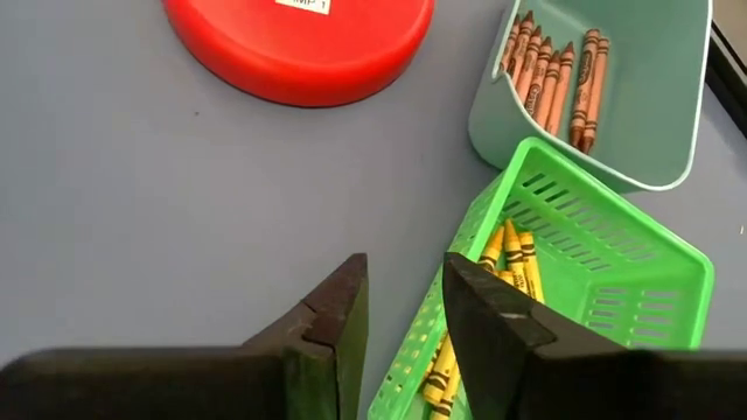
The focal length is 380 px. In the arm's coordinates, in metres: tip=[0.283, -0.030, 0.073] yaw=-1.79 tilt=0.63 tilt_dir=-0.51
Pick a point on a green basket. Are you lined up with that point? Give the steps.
Green basket: at (626, 275)
Going straight down, the gripper lands at: (360, 287)
Gap right in the image: about 0.141 m
Gap up in the image: about 0.007 m
Image right, in the arm's axes = (cos(yaw), sin(yaw)) = (cos(-1.79), sin(-1.79)) = (-0.217, -0.976)
Image up, in the arm's axes = (-sin(yaw), cos(yaw)) = (0.976, -0.217)
Move = gap right * image right + gap up * image up = 0.141 * (-0.217, -0.976) + 0.007 * (0.976, -0.217) = (-0.024, -0.139) m
Target = tip + move = (0.283, -0.030) + (-0.024, -0.139) = (0.259, -0.169) m
Length of the move = sqrt((-0.024)^2 + (-0.139)^2) = 0.141 m
Lined up (within 0.02 m)? 0.141 >= 0.02, so no
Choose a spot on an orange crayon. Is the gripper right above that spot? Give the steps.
Orange crayon: at (569, 54)
Going straight down, the gripper lands at: (360, 287)
Gap right in the image: about 0.136 m
Gap up in the image: about 0.150 m
Image right, in the arm's axes = (cos(yaw), sin(yaw)) = (cos(-1.79), sin(-1.79)) = (-0.217, -0.976)
Image up, in the arm's axes = (-sin(yaw), cos(yaw)) = (0.976, -0.217)
Move = gap right * image right + gap up * image up = 0.136 * (-0.217, -0.976) + 0.150 * (0.976, -0.217) = (0.117, -0.165) m
Target = tip + move = (0.283, -0.030) + (0.117, -0.165) = (0.400, -0.195) m
Length of the move = sqrt(0.117^2 + (-0.165)^2) = 0.202 m
Lined up (within 0.02 m)? 0.202 >= 0.02, so no
